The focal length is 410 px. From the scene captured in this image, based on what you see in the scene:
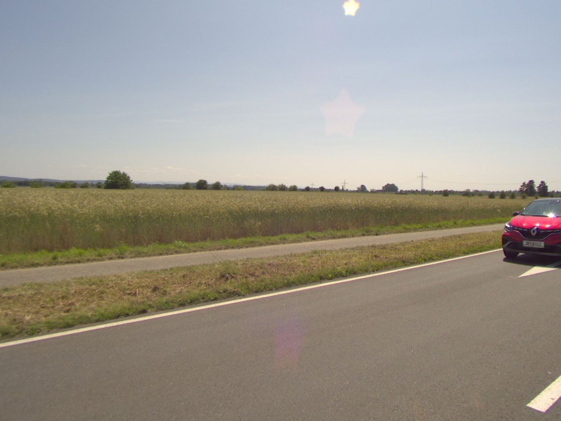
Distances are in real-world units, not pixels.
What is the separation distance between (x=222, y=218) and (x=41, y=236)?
237 inches

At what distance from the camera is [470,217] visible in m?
28.3

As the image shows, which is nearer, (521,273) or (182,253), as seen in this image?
(521,273)

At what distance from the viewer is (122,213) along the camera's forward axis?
522 inches

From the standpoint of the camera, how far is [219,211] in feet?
51.7

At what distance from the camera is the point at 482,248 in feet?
41.4

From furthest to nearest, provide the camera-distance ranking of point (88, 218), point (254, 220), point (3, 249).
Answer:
point (254, 220) → point (88, 218) → point (3, 249)

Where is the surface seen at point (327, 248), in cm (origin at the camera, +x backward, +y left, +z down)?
(-1201, -136, 107)

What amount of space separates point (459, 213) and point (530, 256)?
17.7 m

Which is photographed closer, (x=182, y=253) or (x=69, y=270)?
(x=69, y=270)

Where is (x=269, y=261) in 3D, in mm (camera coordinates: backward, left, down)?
(-9519, 253, 1118)

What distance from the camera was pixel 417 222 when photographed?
22206 millimetres

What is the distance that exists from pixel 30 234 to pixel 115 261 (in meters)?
3.10

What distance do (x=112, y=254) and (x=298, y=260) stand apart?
16.9ft

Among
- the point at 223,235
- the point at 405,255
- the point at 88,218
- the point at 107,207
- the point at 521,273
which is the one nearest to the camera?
the point at 521,273

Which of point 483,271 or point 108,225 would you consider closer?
point 483,271

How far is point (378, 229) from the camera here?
733 inches

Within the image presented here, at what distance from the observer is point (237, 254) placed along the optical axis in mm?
11587

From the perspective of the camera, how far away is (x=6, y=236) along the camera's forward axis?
11.3 meters

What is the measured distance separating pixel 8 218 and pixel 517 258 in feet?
45.7

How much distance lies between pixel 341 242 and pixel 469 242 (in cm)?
420

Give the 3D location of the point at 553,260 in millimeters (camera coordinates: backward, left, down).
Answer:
(-10228, -6781, 1199)

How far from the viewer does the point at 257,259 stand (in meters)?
10.0
